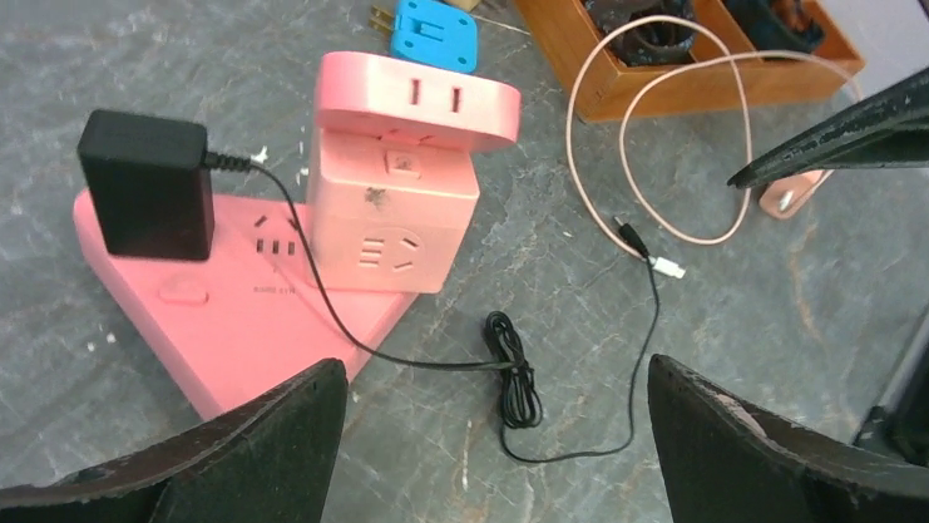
### Which is nearer to bumping into the top border of the picture: the pink power strip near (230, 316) or the adapter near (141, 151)?
the adapter

### When pixel columns are numbered from the left, which object has the smaller column index, the pink plastic socket block near (406, 116) or the adapter?
the adapter

### In a frame centered on the adapter with image x pointing right, is the x coordinate of the pink plastic socket block near (406, 116) positive or negative?
positive

### Relative to the pink power strip, is steering to the right a move away from or toward it?
away from

### To drag a selection box from the center of the adapter to the center of the pink power strip in top-origin pixel coordinates, would the y displacement be negative or positive?
positive

